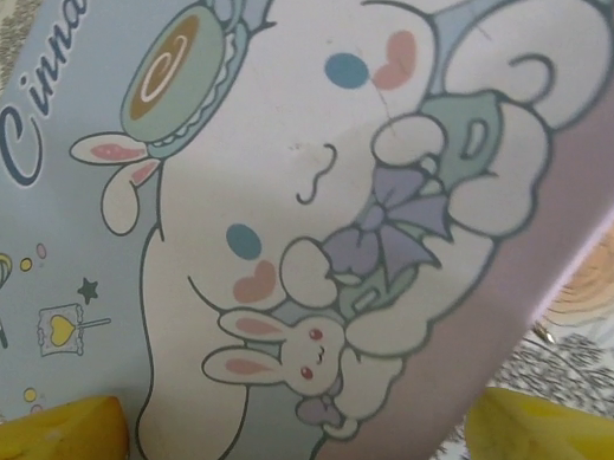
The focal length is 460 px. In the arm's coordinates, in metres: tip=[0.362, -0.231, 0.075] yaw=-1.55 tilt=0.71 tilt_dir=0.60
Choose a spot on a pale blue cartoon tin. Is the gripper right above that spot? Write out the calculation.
Pale blue cartoon tin: at (258, 199)
Going straight down, the gripper lands at: (294, 415)
Gap right in the picture ≈ 0.003 m
Gap up in the picture ≈ 0.040 m
Picture right, in the arm's axes = (cos(yaw), sin(yaw)) = (cos(-1.55), sin(-1.55)) = (0.021, -1.000)
Picture up, in the arm's axes = (-sin(yaw), cos(yaw)) = (1.000, 0.021)
Move = gap right × picture right + gap up × picture up = 0.003 × (0.021, -1.000) + 0.040 × (1.000, 0.021) = (0.040, -0.002) m
Target = tip + move = (0.362, -0.231) + (0.040, -0.002) = (0.402, -0.233) m
Length of the move = √(0.040² + (-0.002)²) = 0.040 m
Lined up (within 0.02 m)? 0.040 ≥ 0.02, so no
